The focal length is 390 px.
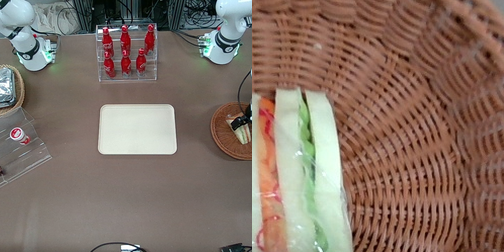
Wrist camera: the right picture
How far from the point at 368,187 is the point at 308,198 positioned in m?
0.067

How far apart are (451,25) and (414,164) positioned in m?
0.081

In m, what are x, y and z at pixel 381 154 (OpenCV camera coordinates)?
(0.001, 0.016, 0.225)

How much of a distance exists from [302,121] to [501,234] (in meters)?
0.123

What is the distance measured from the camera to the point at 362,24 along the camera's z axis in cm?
22.1

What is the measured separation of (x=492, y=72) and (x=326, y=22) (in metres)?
0.095

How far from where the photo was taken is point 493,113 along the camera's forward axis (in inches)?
8.16

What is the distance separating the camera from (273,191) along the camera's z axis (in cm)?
16.2

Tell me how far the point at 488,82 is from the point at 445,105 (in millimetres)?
36

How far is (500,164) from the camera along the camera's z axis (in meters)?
0.213

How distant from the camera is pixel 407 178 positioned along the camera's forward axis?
231 mm

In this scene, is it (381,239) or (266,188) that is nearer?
(266,188)

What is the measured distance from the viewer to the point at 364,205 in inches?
8.94

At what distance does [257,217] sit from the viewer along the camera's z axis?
15.4 centimetres

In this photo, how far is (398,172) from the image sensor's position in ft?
0.749

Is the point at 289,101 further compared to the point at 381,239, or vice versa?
the point at 381,239

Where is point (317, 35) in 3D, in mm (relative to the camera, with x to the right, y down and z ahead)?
(-35, -51, 223)

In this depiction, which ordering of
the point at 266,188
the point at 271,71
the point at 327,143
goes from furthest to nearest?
1. the point at 271,71
2. the point at 327,143
3. the point at 266,188

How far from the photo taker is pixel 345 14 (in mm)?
218

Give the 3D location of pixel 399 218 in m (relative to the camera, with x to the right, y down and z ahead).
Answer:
(0.012, 0.054, 0.230)

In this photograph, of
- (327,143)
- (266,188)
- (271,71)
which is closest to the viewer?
(266,188)

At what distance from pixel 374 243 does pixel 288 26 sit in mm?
134

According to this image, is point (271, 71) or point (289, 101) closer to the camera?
point (289, 101)
